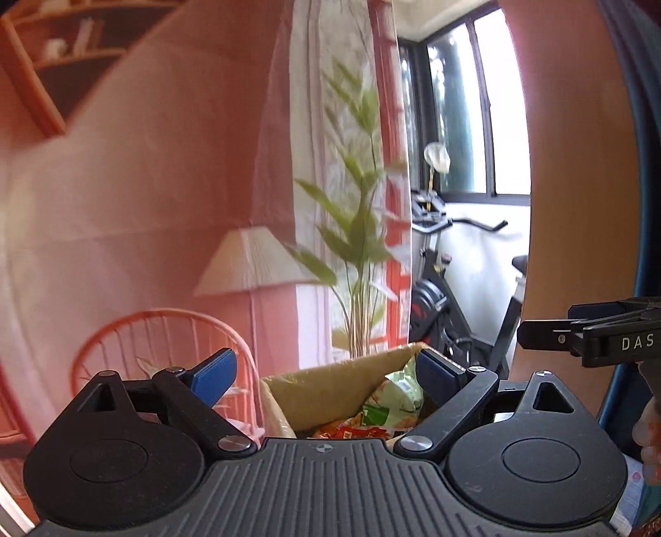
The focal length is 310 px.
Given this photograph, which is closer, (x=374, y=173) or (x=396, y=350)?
(x=396, y=350)

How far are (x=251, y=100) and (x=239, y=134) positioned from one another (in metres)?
0.07

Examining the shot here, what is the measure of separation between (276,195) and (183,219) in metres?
0.18

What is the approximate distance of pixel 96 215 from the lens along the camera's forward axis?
1.379ft

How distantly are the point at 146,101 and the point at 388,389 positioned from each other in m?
0.60

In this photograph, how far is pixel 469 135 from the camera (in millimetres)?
1531

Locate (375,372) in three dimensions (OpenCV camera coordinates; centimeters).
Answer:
(8.2, 14.9, 47.6)

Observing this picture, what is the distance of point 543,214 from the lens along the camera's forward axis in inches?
21.81

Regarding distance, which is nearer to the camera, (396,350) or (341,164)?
(396,350)

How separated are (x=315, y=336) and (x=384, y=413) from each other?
0.31 metres

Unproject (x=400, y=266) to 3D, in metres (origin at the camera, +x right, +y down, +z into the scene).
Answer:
(0.204, -0.033, 0.805)

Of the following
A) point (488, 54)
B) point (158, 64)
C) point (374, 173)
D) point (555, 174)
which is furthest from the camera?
point (488, 54)

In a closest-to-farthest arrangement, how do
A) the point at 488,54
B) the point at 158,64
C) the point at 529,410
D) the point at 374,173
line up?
the point at 529,410 < the point at 158,64 < the point at 374,173 < the point at 488,54

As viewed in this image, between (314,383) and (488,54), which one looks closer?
(314,383)

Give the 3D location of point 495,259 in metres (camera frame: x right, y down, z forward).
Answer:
(0.830, -0.094, 1.328)

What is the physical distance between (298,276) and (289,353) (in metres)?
0.17

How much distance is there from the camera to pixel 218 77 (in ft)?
1.44

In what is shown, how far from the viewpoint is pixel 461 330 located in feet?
3.98

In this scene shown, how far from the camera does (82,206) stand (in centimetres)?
40.6

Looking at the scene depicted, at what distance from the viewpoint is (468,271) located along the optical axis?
150.0 centimetres

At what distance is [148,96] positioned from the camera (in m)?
0.40

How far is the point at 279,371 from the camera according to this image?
2.127 feet

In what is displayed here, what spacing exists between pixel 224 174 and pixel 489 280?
133.8 centimetres
